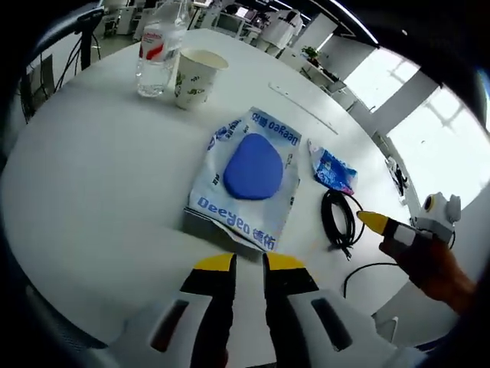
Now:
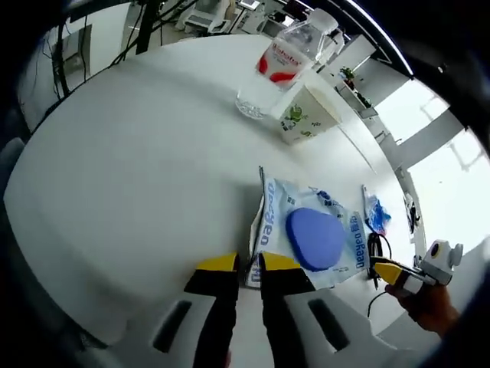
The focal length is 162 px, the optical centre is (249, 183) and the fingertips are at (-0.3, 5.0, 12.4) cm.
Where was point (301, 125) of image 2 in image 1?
[184, 86]
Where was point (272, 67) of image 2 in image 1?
[145, 48]
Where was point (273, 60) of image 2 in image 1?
[145, 43]
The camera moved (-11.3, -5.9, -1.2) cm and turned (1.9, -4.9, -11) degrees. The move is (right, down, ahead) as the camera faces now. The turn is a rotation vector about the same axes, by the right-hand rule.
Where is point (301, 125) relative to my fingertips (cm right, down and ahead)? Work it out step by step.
Same point in image 1: (184, 86)
Lens distortion: too large to triangulate
Estimated depth ≈ 19.6 cm
Right of the camera ≈ 6.8 cm
Down from the camera ≈ -7.6 cm
Offset = (right, down, depth) − fingertips = (6.8, -7.6, 19.6) − (-0.3, 5.0, 12.4) = (7.1, -12.6, 7.2) cm
Between the fingers? no
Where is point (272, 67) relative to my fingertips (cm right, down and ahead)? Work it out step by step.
Same point in image 1: (145, 48)
Lens distortion: too large to triangulate
Estimated depth ≈ 14.4 cm
Right of the camera ≈ 2.6 cm
Down from the camera ≈ -12.8 cm
Offset = (right, down, depth) − fingertips = (2.6, -12.8, 14.4) − (-0.3, 5.0, 12.4) = (2.9, -17.8, 2.0) cm
Between the fingers? no
